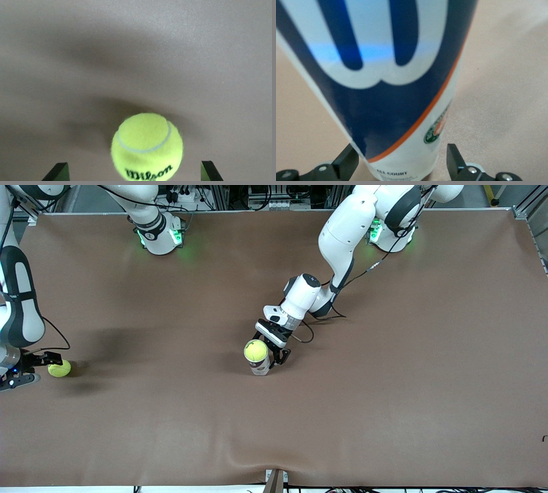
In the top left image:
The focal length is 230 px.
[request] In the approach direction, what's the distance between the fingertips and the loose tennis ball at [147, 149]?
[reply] 2.5 centimeters.
